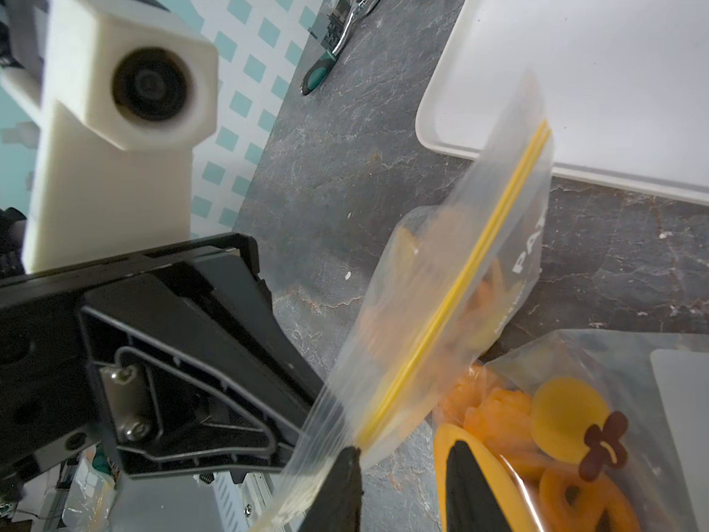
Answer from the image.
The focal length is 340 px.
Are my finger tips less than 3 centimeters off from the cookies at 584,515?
Nope
